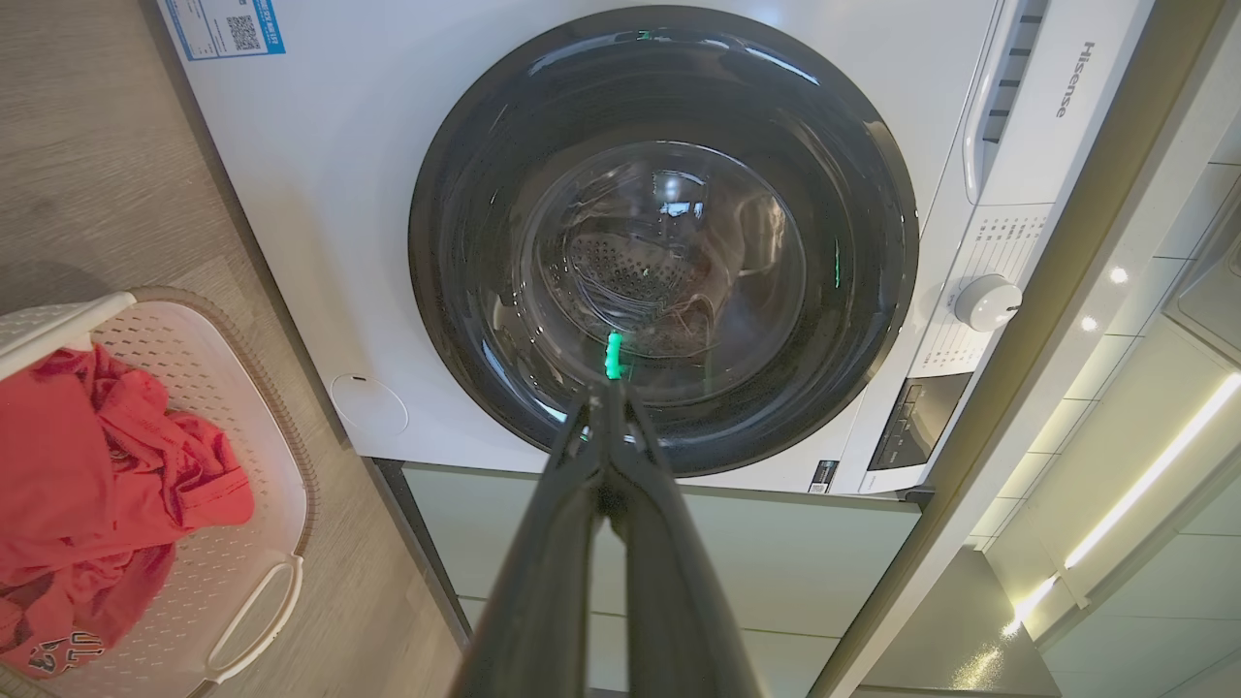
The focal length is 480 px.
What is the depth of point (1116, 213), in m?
0.364
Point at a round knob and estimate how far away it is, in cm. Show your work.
Pixel: (986, 301)
Edge pixels: (970, 327), (1005, 278)
Size in pixels = sqrt((1005 - 970)^2 + (327 - 278)^2) = 60 px
Real size ≈ 5.1 cm
Distance from the camera = focal length * real size / size in pixels = 480 * 5.1 / 60 = 40.8 cm
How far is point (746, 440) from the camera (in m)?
0.532
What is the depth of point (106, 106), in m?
0.392
